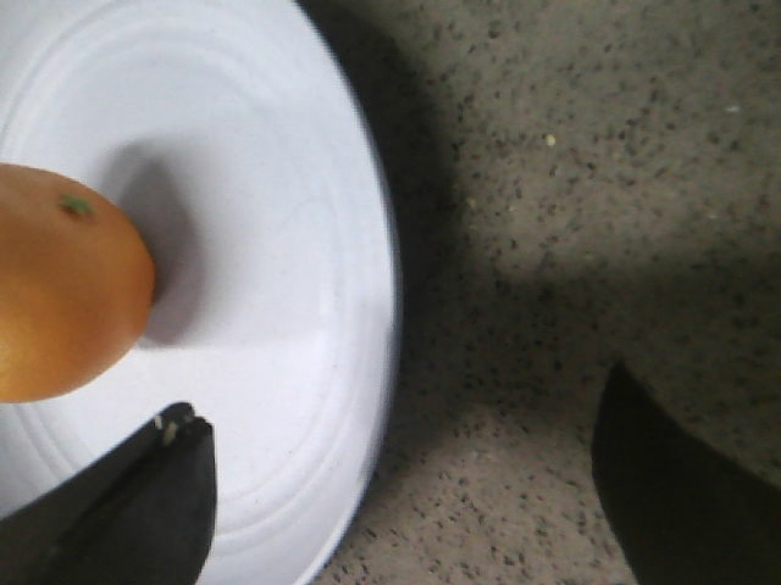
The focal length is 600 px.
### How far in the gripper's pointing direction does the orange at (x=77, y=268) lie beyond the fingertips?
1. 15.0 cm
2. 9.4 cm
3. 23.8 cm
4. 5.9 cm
4

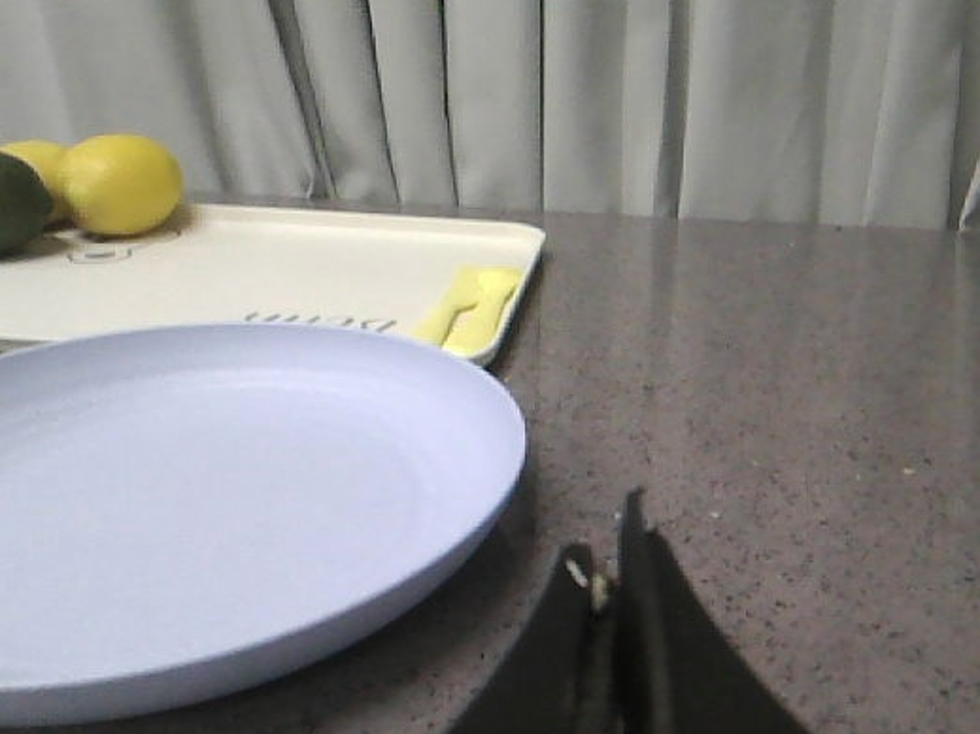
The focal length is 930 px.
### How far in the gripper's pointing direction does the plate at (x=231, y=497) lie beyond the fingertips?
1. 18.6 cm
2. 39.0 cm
1

